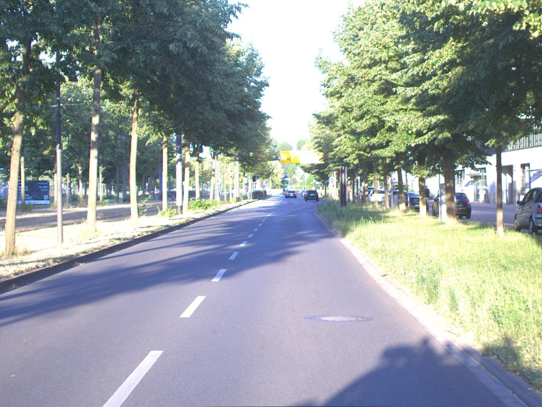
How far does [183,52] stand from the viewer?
109 ft

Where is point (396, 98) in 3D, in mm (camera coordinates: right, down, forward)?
(4674, -3889, 43237)

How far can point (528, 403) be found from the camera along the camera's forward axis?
845 centimetres

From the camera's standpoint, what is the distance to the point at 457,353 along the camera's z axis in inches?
438

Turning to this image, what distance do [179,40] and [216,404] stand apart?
26.9 metres

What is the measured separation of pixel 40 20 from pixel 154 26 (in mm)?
11322

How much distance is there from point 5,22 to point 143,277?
571 centimetres

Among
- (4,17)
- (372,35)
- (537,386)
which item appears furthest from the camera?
(372,35)

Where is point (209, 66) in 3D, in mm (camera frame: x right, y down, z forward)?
(-1790, -3959, 33936)

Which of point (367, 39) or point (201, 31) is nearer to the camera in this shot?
point (201, 31)

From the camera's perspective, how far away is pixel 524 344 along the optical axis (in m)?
10.9

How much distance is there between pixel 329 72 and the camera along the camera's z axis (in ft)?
139

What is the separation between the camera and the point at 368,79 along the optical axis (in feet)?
141

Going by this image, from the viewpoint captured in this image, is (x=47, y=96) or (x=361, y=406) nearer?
(x=361, y=406)

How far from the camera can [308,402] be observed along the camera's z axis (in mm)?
8455

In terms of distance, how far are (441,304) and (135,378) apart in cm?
623

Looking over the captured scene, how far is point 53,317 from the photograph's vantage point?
46.6 feet

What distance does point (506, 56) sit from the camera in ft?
76.3

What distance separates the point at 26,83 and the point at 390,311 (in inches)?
455

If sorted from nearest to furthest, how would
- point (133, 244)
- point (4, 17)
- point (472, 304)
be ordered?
point (472, 304) → point (4, 17) → point (133, 244)

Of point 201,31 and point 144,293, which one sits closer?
point 144,293

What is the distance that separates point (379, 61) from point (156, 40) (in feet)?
34.6

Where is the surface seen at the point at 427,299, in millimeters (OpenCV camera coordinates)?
(2203, 1350, 16334)
